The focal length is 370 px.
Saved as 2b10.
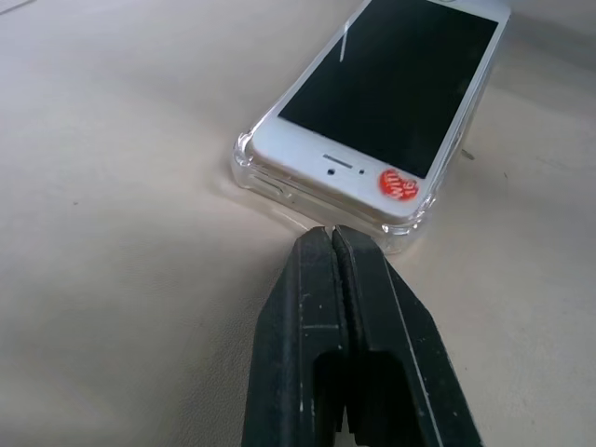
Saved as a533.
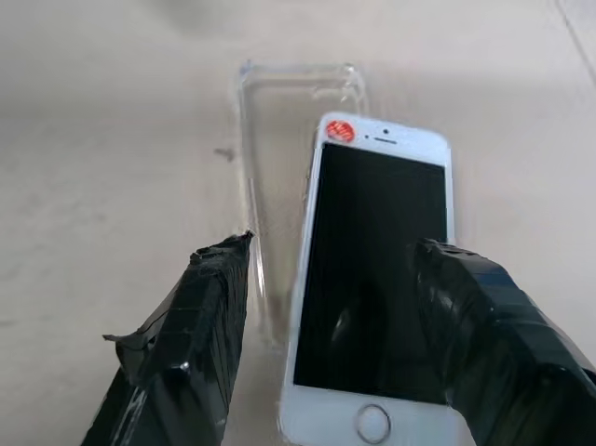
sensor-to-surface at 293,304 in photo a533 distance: 11.9 centimetres
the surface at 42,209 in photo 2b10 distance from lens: 10.6 centimetres
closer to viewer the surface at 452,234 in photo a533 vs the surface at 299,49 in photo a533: the surface at 452,234 in photo a533
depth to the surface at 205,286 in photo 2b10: 9.7 centimetres
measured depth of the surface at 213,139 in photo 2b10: 12.3 centimetres
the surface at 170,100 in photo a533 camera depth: 15.3 centimetres
